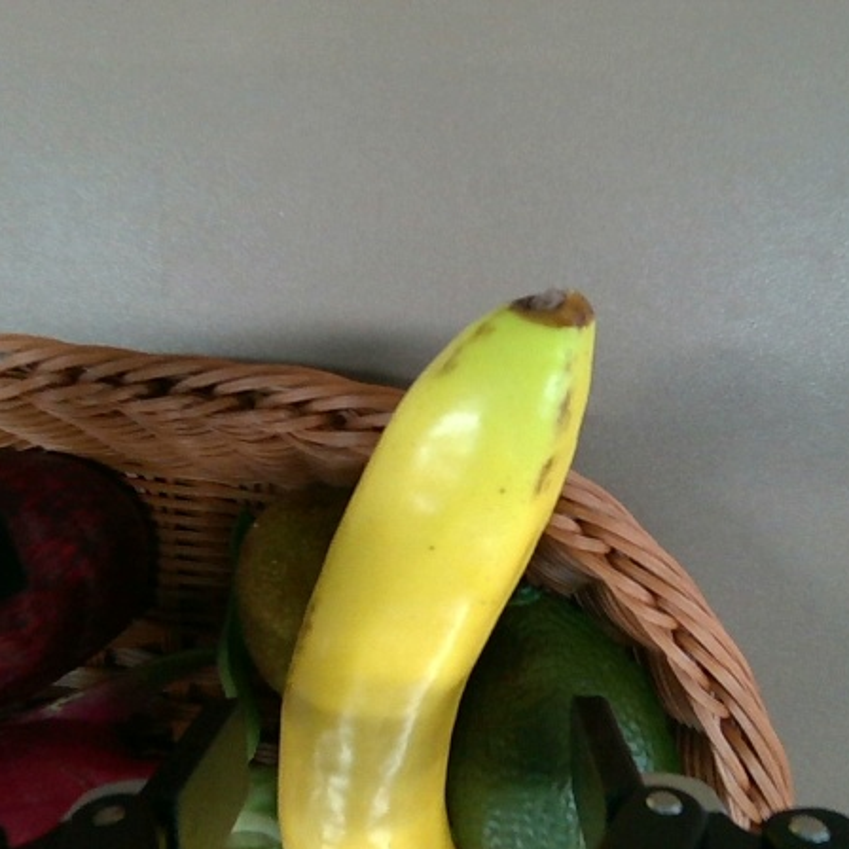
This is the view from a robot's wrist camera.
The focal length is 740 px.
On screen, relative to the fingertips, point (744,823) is lower.
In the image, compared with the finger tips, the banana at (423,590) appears higher.
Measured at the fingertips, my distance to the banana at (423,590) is 0.039 metres.
